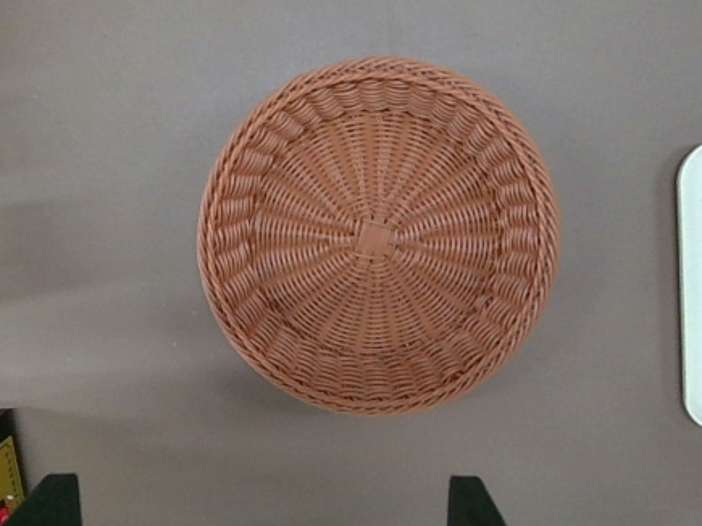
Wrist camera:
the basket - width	11.4 inches
